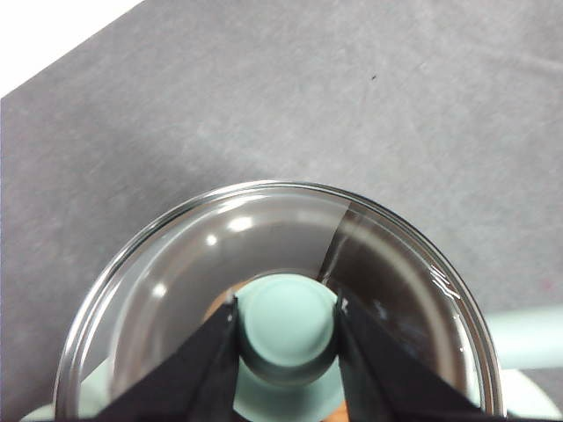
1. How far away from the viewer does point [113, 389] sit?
0.152 m
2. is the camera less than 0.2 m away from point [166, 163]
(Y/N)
N
